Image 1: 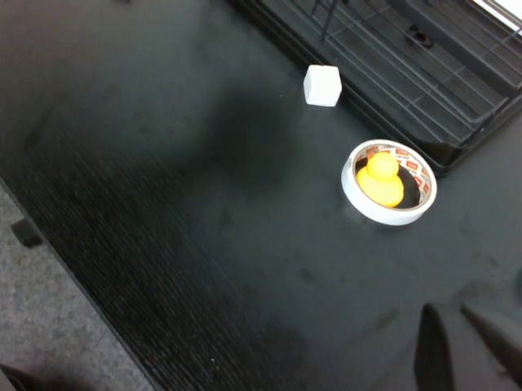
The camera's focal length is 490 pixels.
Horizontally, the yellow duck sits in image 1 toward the right.
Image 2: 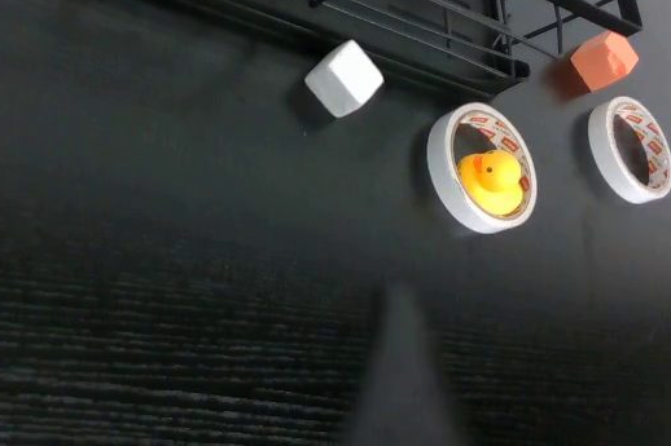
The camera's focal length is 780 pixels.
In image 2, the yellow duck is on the right.
